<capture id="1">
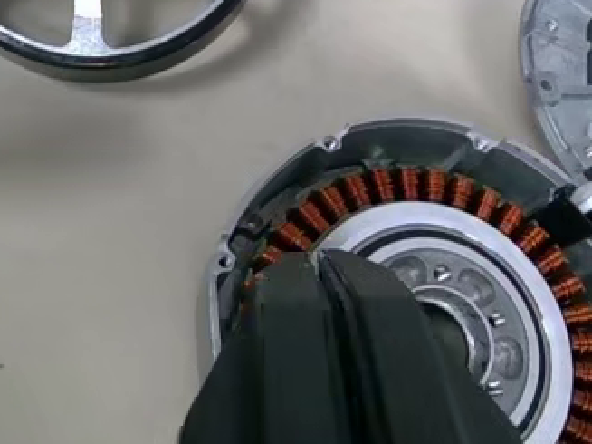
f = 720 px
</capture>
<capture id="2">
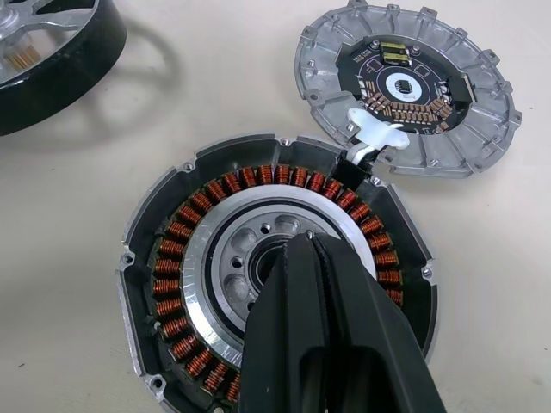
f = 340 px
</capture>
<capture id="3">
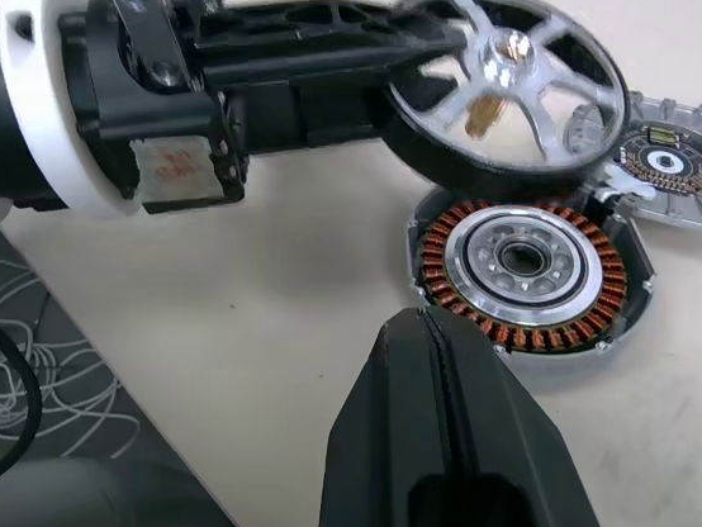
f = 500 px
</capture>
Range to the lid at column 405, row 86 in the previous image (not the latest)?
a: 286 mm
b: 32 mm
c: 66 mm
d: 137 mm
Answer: d
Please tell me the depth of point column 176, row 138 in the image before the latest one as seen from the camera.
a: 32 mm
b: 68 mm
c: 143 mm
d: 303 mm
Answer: c
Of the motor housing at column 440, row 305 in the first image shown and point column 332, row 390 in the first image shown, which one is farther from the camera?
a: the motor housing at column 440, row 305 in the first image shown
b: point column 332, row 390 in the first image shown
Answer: a
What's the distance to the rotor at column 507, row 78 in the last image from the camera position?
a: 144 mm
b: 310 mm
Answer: a
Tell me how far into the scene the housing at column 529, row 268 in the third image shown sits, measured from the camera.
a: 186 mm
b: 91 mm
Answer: a
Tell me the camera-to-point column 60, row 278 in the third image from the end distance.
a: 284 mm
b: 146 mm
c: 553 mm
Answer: b
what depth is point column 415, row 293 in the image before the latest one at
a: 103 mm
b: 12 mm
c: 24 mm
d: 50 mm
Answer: a
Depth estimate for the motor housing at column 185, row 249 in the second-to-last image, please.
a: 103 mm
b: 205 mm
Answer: a
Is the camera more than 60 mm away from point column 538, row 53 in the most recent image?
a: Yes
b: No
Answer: a
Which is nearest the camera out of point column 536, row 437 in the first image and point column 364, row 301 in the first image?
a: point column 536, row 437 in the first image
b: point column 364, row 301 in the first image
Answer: b
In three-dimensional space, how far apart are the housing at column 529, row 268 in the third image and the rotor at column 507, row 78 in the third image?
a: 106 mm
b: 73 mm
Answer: b
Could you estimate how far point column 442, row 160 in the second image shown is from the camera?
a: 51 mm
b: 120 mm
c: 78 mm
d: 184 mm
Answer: b
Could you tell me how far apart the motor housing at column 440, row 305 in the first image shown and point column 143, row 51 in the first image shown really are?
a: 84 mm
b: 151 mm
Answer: a
